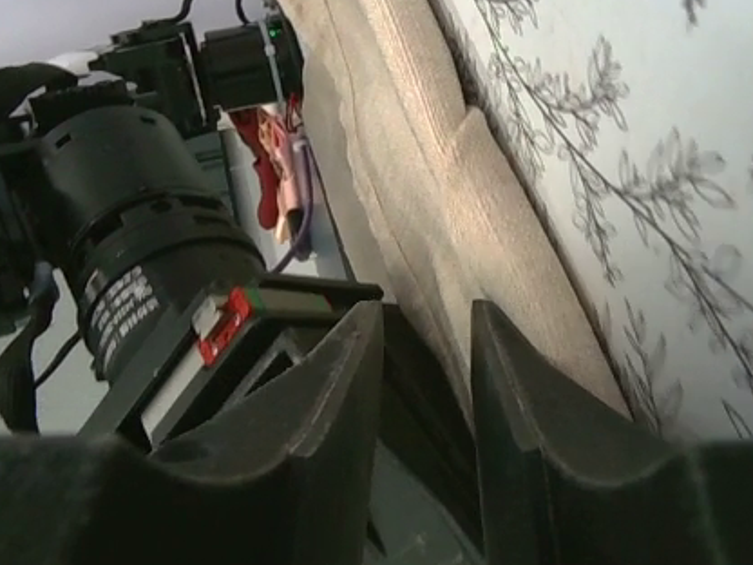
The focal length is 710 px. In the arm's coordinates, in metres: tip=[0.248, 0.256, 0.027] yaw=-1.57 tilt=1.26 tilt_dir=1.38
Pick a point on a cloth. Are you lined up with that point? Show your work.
Cloth: at (435, 189)
Spot straight below the gripper: (464, 305)
Offset right in the picture ~ -0.018 m
Offset up in the picture ~ 0.019 m
Picture right, in the arm's axes = (cos(yaw), sin(yaw)) = (cos(-1.57), sin(-1.57)) = (0.001, -1.000)
Picture up, in the arm's axes = (-sin(yaw), cos(yaw)) = (1.000, 0.001)
Move = offset right * picture right + offset up * picture up = -0.018 * (0.001, -1.000) + 0.019 * (1.000, 0.001) = (0.019, 0.018) m
New position = tip + move = (0.248, 0.256) + (0.019, 0.018) = (0.267, 0.274) m
Distance to move = sqrt(0.019**2 + 0.018**2) = 0.026 m
Lined up (within 0.02 m)? 0.026 >= 0.02, so no
